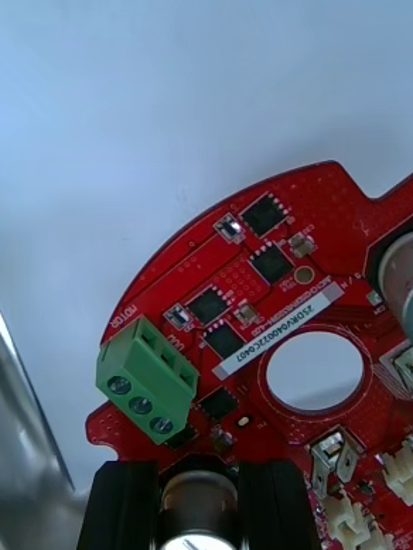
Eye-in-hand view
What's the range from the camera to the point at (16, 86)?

roughly 123 millimeters

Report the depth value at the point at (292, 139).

roughly 142 millimeters

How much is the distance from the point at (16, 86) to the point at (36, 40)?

roughly 12 millimeters

